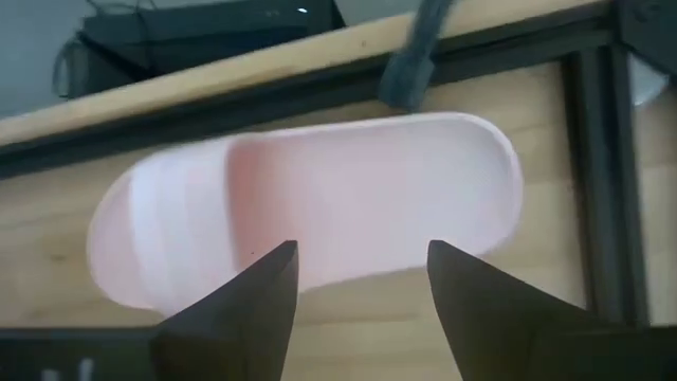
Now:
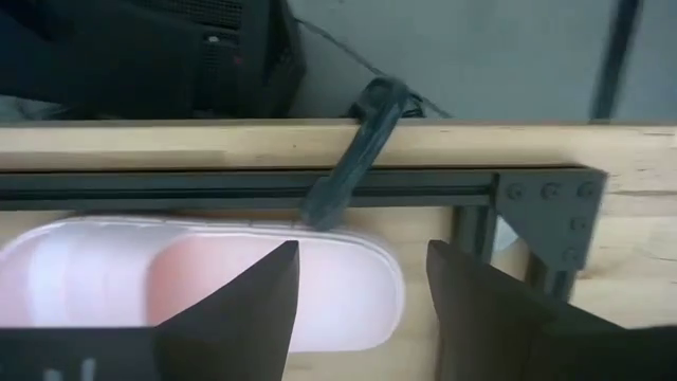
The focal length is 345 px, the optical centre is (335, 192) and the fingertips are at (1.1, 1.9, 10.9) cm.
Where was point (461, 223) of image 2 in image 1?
[578, 81]
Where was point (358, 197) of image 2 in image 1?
[441, 65]
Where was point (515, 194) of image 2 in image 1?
[648, 10]
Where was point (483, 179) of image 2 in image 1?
[596, 9]
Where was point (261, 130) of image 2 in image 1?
[330, 37]
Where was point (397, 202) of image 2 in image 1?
[489, 66]
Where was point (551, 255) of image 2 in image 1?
out of view
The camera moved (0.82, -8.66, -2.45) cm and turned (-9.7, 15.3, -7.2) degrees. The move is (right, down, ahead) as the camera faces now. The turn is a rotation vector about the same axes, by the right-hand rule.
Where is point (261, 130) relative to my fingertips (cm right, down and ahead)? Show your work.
Match in image 1: (330, 37)
Lens distortion: small
With the camera's turn undone = (330, 37) rotated by (9.7, -15.3, 7.2) degrees = (257, -53)
Shift in y = -53 - 130 = -183 px
Pixels from centre = -53 - 192 = -245 px
Depth = (focal length * move down - pixels from centre * move ahead) / shift = (345 * (-8.66) - (-245) * (-2.45)) / (-183) = (-2987.7 - 600.25) / (-183) = -3587.95 / (-183) = 19.6 cm
Right of the camera = (x - centre x) * depth / focal length = (261 - 335) * 19.6 / 345 = -4.2 cm
Down from the camera = (y - centre y) * depth / focal length = (130 - 192) * 19.6 / 345 = -3.5 cm
Offset = (right, down, depth) - fingertips = (-4.2, -3.5, 19.6) - (1.1, 1.9, 10.9) = (-5.3, -5.4, 8.7) cm
Between the fingers? no
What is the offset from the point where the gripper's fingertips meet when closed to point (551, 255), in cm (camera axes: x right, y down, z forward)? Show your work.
Match in image 1: out of view, so can't triangulate
Depth ~ 21.6 cm
Right of the camera ~ 13.7 cm
Down from the camera ~ 4.0 cm
Offset = (right, down, depth) - fingertips = (13.7, 4.0, 21.6) - (1.1, 1.9, 10.9) = (12.6, 2.1, 10.7) cm
Between the fingers? no
